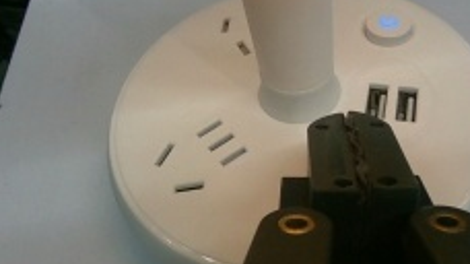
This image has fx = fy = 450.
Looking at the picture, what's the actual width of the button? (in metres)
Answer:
0.015 m
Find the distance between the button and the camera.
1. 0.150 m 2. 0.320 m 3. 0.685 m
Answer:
1.
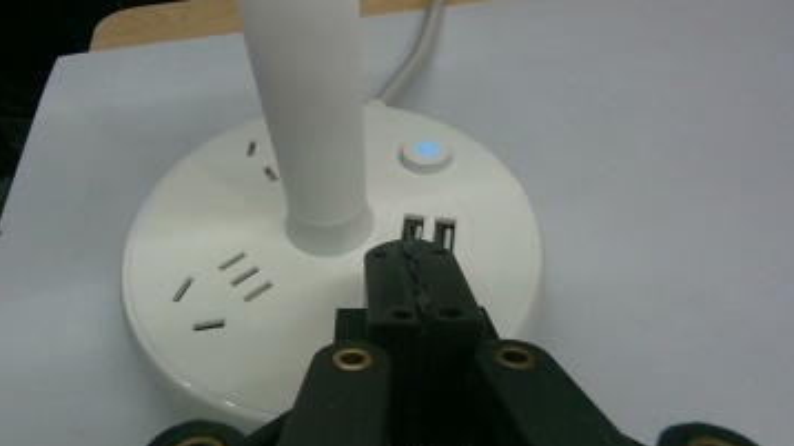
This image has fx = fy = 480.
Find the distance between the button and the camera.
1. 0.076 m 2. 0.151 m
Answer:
2.
